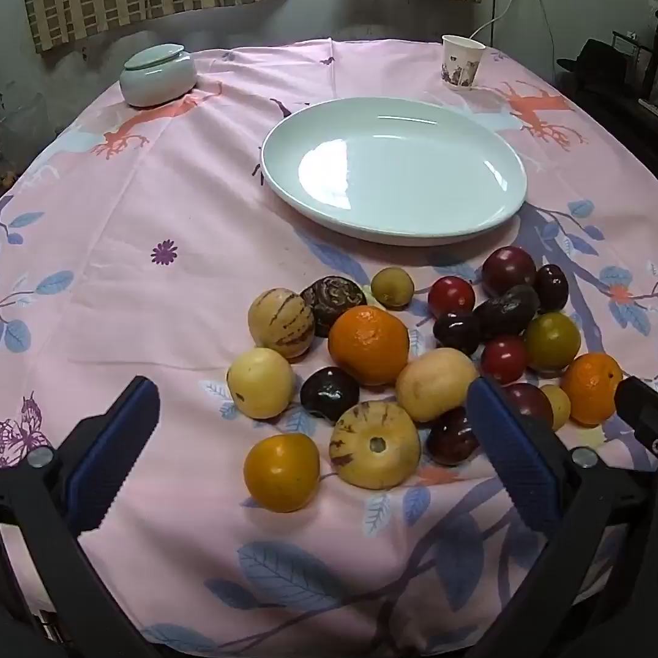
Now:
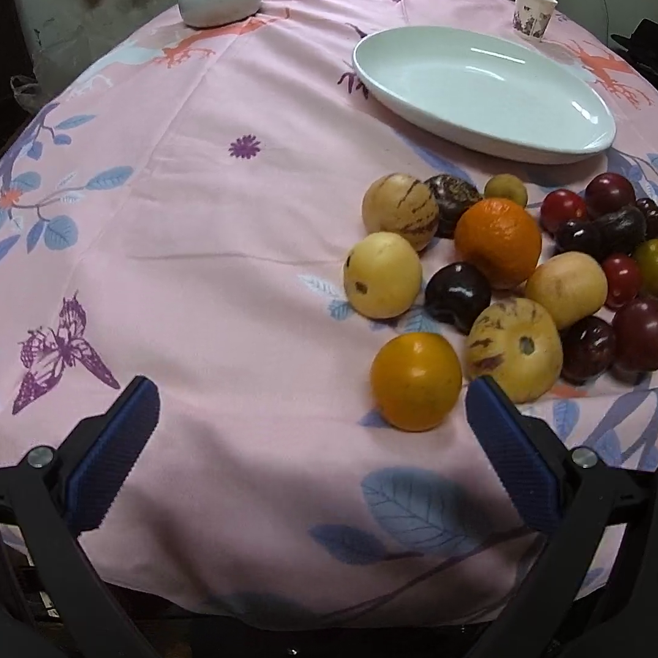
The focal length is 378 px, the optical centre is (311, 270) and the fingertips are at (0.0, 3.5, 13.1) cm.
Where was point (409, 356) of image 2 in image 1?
[271, 456]
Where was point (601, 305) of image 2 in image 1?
[465, 398]
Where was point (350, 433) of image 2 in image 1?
[231, 512]
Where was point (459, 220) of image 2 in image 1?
[332, 326]
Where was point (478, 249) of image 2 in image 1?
[343, 358]
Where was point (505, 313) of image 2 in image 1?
[357, 418]
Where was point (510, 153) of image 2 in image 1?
[404, 241]
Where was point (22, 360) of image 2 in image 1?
out of view
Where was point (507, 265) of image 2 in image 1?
[370, 371]
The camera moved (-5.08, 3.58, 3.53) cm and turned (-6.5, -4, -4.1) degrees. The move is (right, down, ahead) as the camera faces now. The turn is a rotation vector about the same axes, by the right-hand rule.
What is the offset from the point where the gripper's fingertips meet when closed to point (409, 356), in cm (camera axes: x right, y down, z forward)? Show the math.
Match in image 1: (271, 456)
Lens distortion: too large to triangulate
Depth by eye ≈ 13.3 cm
Right of the camera ≈ 3.6 cm
Down from the camera ≈ 3.2 cm
Offset = (right, down, depth) − fingertips = (3.6, 3.2, 13.3) − (0.0, 3.5, 13.1) = (3.6, -0.3, 0.2) cm
Between the fingers? maybe
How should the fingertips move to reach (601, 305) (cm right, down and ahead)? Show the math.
Match in image 1: (465, 398)
Lens distortion: too large to triangulate
Depth by eye ≈ 14.3 cm
Right of the camera ≈ 14.2 cm
Down from the camera ≈ 1.7 cm
Offset = (right, down, depth) − fingertips = (14.2, 1.7, 14.3) − (0.0, 3.5, 13.1) = (14.2, -1.8, 1.2) cm
Between the fingers? no
